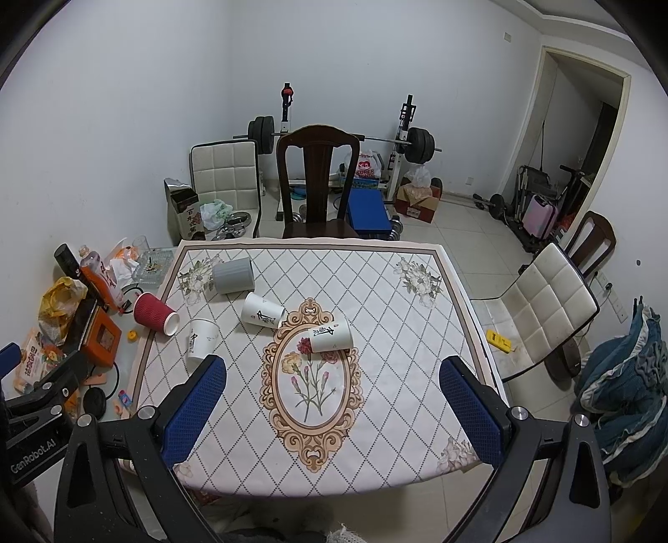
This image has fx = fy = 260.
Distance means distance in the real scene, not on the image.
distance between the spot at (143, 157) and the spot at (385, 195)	2.1 m.
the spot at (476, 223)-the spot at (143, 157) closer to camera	The spot at (143, 157).
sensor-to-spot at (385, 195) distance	2.3 m.
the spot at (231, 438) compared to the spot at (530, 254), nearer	The spot at (231, 438).
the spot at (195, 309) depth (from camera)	0.6 m.
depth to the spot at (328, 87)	1.7 m.
